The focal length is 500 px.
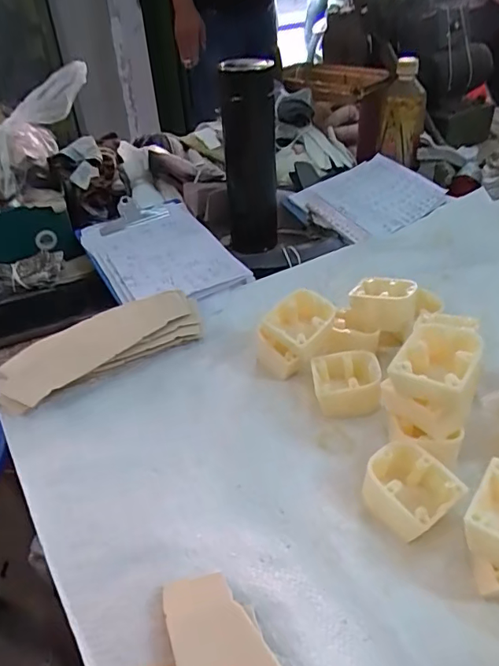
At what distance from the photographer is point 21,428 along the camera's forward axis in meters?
0.43

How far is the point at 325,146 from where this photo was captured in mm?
847

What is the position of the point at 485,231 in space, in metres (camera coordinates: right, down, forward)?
(0.315, -0.136, 0.672)

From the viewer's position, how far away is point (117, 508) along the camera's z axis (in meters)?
0.36

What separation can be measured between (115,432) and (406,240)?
465 millimetres

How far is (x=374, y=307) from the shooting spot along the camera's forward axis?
18.36 inches

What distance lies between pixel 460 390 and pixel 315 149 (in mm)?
619

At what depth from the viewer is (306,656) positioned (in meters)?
0.27

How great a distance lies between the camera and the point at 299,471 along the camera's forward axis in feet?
1.25

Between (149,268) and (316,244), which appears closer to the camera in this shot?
(149,268)

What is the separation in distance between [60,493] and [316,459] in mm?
194

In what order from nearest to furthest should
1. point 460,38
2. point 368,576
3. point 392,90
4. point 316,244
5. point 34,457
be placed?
point 368,576
point 34,457
point 316,244
point 392,90
point 460,38

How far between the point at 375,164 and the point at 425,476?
1.967 ft

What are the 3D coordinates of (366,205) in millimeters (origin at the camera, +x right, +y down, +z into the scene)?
(172, -188, 741)

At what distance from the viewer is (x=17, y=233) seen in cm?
59.9

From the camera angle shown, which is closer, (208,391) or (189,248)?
(208,391)

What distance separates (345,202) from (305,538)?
52.7 cm

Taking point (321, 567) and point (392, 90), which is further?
point (392, 90)

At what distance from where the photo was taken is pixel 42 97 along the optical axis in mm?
685

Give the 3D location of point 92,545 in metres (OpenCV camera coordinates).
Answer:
(-0.105, 0.143, 0.337)

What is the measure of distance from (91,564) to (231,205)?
1.629ft

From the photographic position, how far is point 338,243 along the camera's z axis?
658mm

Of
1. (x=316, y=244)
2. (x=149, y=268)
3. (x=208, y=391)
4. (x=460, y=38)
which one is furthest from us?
(x=460, y=38)
